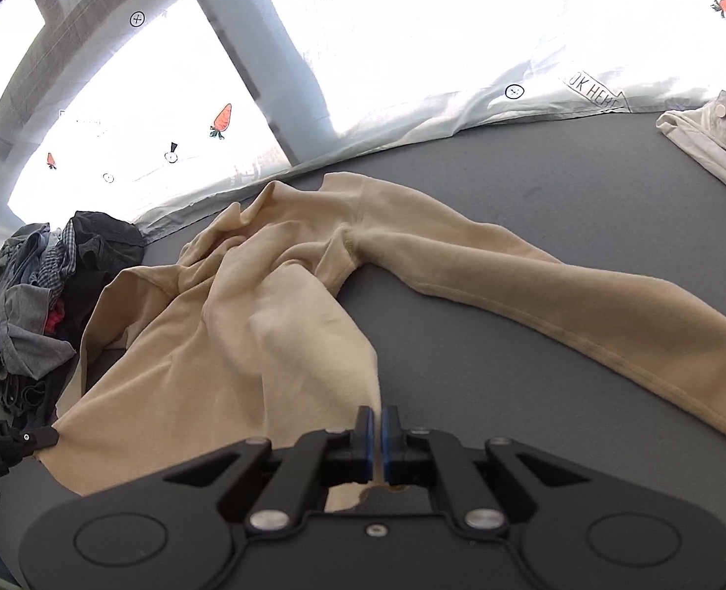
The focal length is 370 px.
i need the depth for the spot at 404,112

approximately 49.0 centimetres

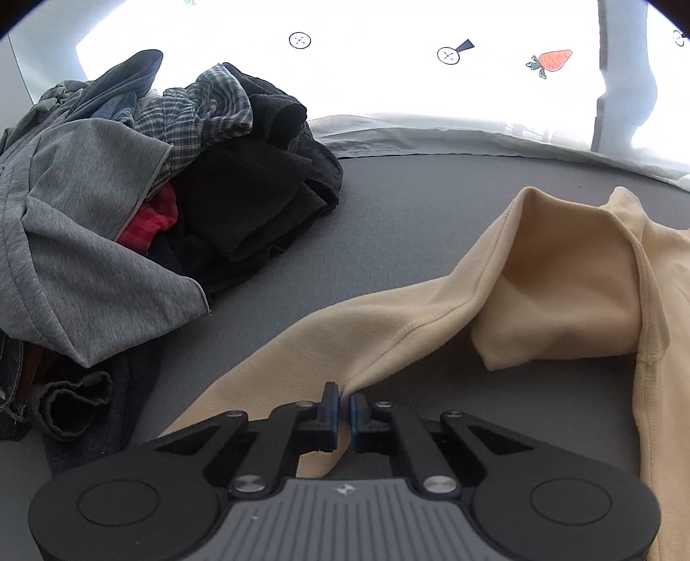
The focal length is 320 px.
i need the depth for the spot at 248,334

approximately 21.9 centimetres

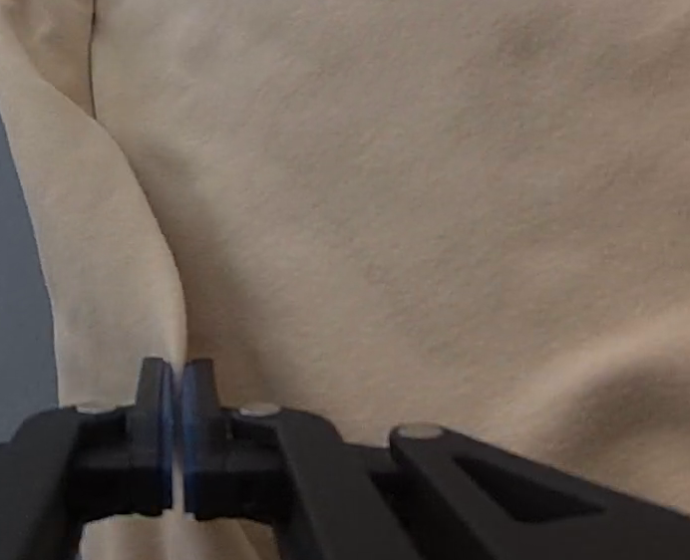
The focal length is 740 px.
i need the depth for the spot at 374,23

approximately 16.2 centimetres

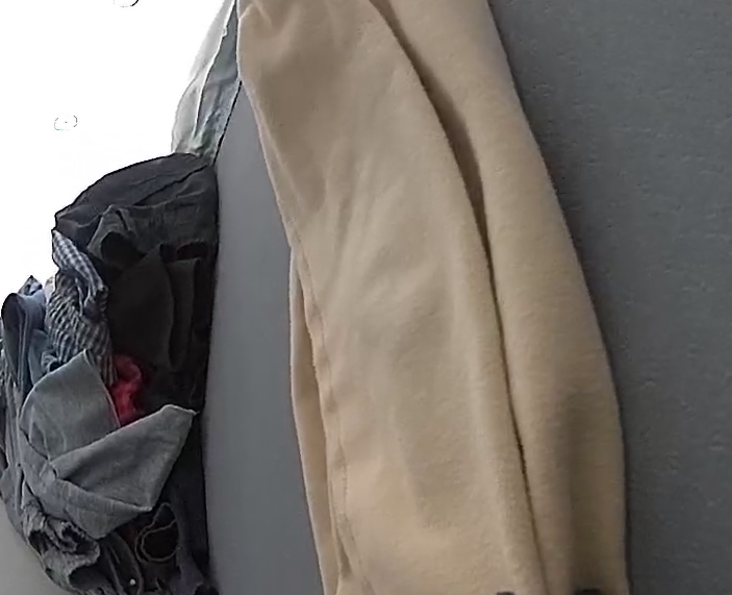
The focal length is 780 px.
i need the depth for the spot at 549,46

approximately 20.1 centimetres

